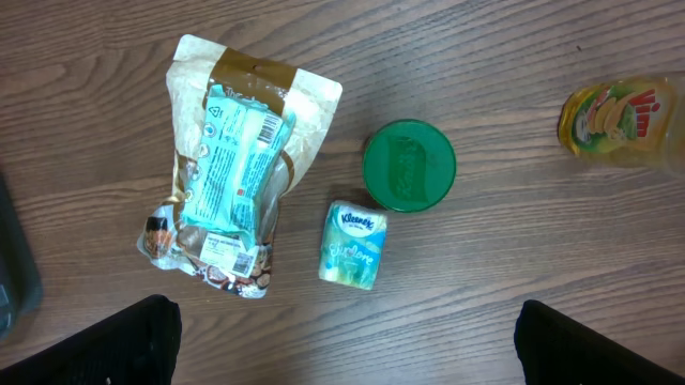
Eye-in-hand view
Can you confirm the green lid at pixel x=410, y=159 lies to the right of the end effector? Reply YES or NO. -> YES.
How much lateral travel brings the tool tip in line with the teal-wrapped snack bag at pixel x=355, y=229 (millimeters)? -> It's 11 millimeters to the right.
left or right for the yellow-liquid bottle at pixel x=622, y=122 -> I'd say right.
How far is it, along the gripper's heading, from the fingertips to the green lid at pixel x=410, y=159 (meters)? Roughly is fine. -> Roughly 0.16 meters ahead of the tips.
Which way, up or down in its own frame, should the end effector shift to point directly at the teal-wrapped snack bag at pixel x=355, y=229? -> Move the gripper down.
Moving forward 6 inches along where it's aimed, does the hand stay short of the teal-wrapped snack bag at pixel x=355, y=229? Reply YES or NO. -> YES.
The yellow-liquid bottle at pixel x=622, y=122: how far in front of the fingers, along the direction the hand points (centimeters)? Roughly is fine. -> Roughly 16 centimeters ahead of the tips.
